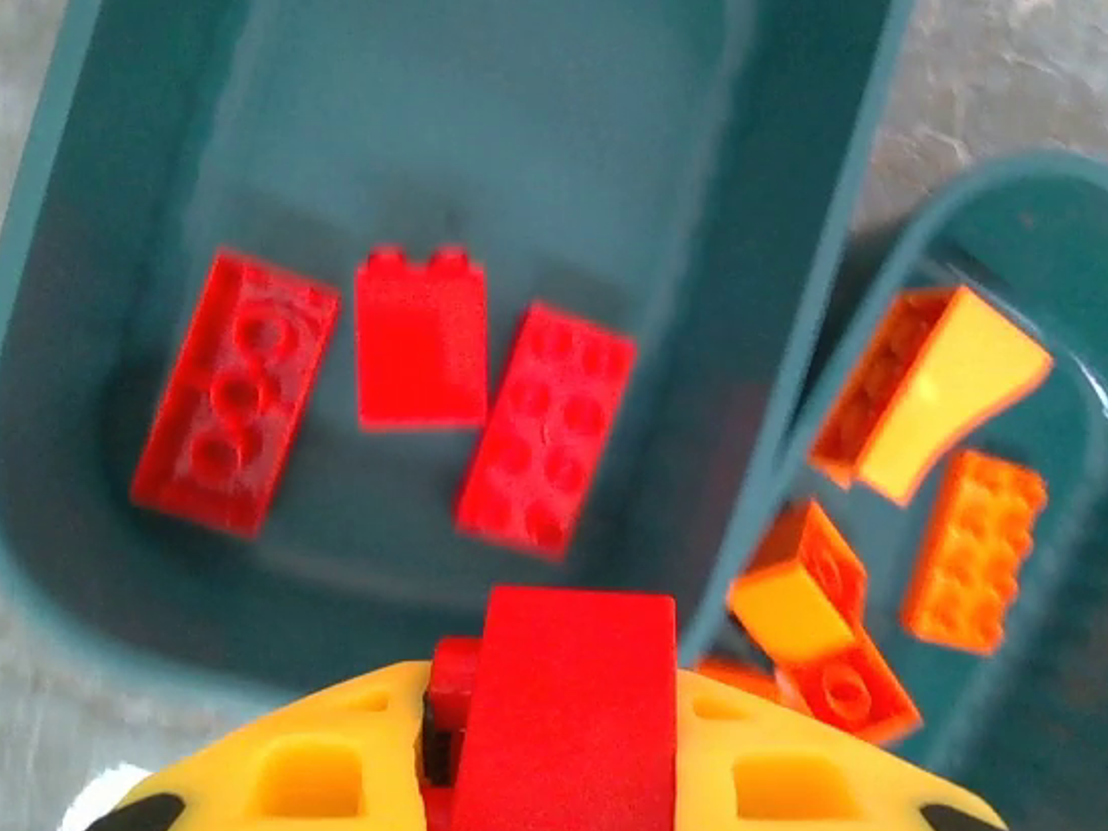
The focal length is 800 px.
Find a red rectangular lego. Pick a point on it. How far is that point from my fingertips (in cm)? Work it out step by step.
Where the fingertips would meet: at (548, 712), depth ≈ 9.4 cm
Red rectangular lego: at (419, 314), depth ≈ 19.5 cm
Ahead = object depth − fingertip depth = 19.5 − 9.4 = 10.1 cm
Right of the fingertips ≈ -3.0 cm
Down from the fingertips ≈ -6.0 cm
Distance = √(ahead² + right² + down²) = √(10.1² + (-3.0)² + (-6.0)²) = 12.1 cm
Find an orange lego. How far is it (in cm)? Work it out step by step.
Location: (945, 364)
Opposite edges: (858, 479), (993, 310)
Apparent size = √((993 − 858)² + (479 − 310)²) = 216 px
Actual size ≈ 6.5 cm
Distance from the camera = focal length × actual size / apparent size = 800 × 6.5 / 216 = 24.1 cm
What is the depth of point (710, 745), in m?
0.07
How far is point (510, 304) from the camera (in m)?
0.23
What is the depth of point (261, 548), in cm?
22.0
